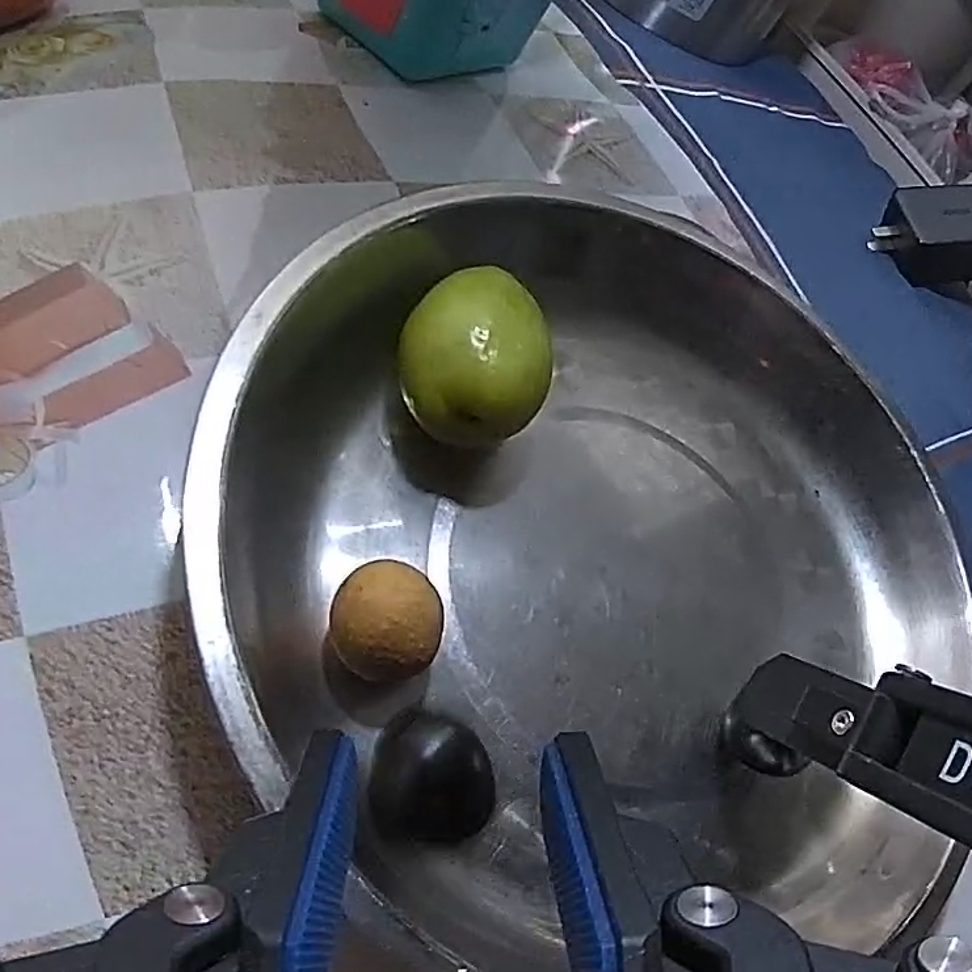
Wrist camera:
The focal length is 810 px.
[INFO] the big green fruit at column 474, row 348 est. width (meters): 0.038
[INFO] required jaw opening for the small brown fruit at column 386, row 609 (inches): 0.9
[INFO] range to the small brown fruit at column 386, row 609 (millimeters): 161
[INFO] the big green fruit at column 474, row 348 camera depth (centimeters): 18.5
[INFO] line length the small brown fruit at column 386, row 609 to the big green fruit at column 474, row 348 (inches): 2.6
